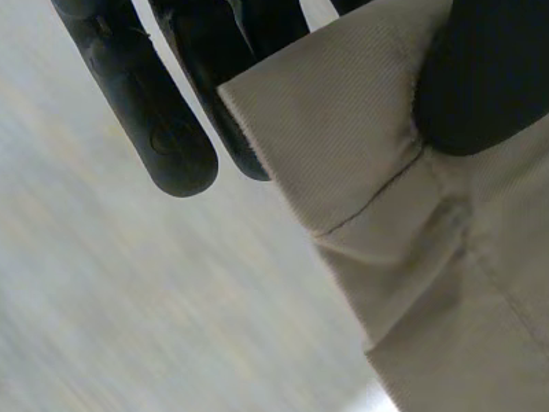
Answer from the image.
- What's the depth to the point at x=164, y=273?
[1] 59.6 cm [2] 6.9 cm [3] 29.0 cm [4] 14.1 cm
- [1] 59.6 cm
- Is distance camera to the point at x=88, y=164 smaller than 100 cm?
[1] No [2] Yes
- [2] Yes
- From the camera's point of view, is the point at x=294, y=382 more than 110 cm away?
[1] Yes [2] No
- [2] No
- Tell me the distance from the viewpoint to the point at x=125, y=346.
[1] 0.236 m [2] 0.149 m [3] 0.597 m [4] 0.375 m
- [3] 0.597 m
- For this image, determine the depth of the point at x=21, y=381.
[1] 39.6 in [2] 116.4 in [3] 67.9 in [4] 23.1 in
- [4] 23.1 in
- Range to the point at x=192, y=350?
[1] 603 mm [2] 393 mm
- [1] 603 mm
